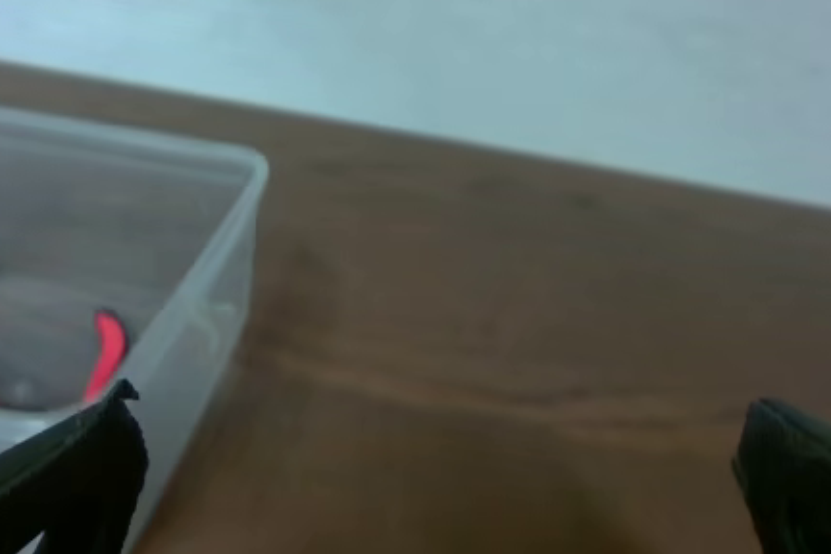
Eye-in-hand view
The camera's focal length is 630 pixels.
How far is the container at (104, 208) from the end of the gripper fingers (metres)? Number only.
0.297
